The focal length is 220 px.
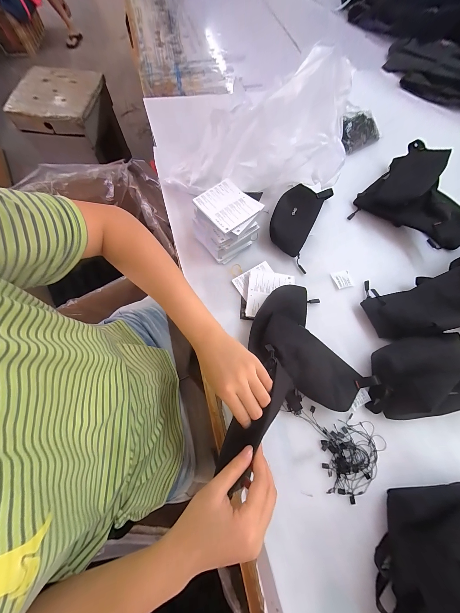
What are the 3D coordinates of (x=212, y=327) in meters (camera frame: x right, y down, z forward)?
(-0.024, 0.029, 0.306)

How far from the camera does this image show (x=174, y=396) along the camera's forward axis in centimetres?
41.7

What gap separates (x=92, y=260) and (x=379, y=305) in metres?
1.21

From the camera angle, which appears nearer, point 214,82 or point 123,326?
point 123,326

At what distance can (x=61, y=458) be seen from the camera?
224mm

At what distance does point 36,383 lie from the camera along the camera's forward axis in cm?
21.2

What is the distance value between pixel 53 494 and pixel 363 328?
1.689 ft

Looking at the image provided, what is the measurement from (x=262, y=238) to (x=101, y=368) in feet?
1.31

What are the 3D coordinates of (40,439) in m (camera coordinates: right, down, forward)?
(-0.179, 0.125, 0.209)

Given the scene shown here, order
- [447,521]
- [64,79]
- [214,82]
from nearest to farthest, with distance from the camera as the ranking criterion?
[447,521]
[214,82]
[64,79]

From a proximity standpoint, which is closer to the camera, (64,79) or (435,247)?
(435,247)

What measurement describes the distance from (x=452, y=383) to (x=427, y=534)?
0.648 feet

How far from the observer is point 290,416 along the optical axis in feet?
1.25

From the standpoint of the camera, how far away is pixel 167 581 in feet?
0.69

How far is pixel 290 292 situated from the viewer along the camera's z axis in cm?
41.7

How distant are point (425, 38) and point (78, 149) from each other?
159.0 centimetres

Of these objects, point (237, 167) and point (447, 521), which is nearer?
point (447, 521)

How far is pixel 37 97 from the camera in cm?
117.4

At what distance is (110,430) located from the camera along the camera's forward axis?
0.950 ft

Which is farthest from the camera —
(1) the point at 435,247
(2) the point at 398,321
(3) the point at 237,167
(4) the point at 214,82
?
(4) the point at 214,82

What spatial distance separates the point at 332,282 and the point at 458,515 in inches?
15.20

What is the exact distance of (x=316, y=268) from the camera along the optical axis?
19.29 inches

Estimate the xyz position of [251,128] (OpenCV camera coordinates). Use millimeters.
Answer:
(40, -331, 412)
